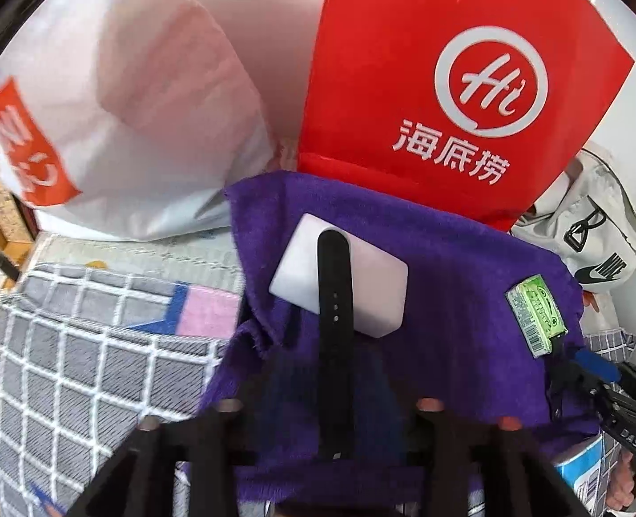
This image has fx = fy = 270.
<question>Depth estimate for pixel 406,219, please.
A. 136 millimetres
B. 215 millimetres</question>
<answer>B</answer>
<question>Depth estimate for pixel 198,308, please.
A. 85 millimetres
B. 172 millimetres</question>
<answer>B</answer>
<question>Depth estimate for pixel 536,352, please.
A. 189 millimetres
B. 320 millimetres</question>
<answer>A</answer>
